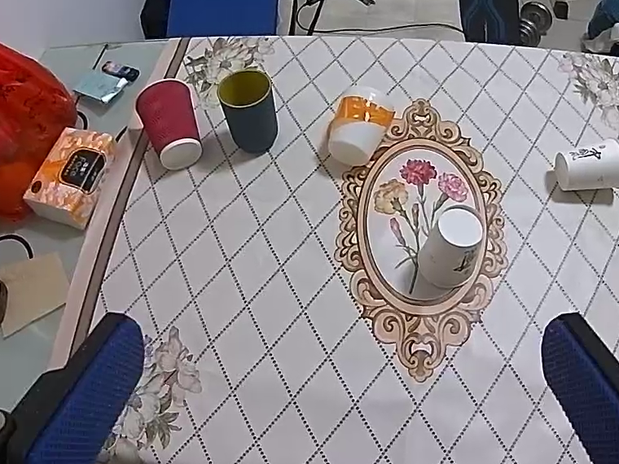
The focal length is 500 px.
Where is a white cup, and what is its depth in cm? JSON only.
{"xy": [451, 247], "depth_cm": 52.7}
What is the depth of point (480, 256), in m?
0.609
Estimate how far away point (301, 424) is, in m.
0.490
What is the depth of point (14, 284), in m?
0.580
